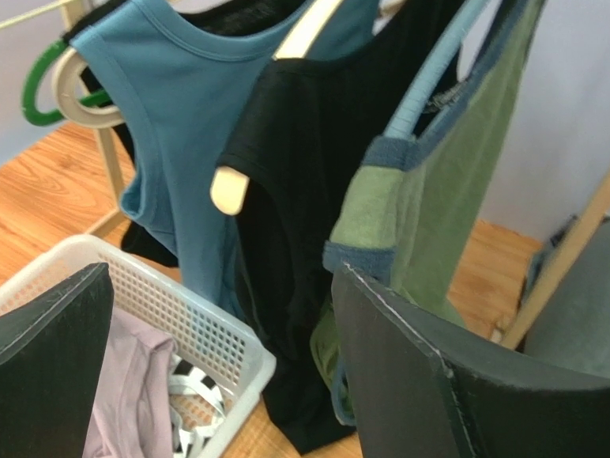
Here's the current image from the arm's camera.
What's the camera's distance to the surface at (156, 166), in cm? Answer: 45.3 cm.
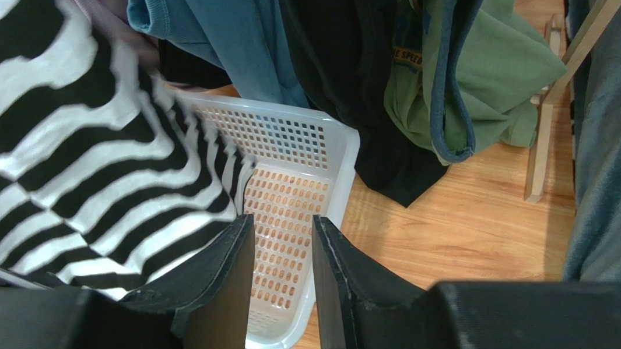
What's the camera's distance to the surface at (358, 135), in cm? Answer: 42.0 cm.
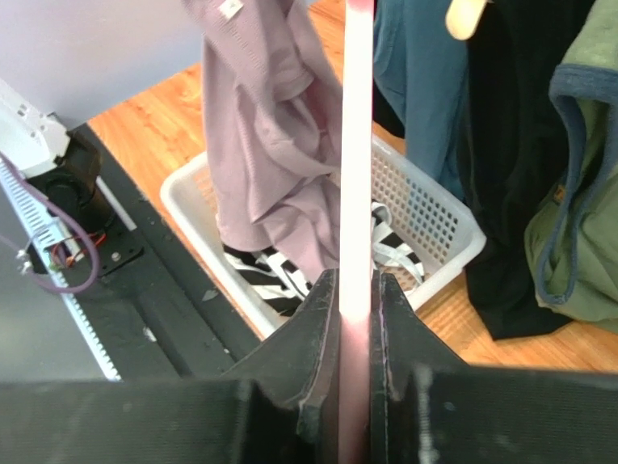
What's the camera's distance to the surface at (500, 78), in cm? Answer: 38.5 cm.
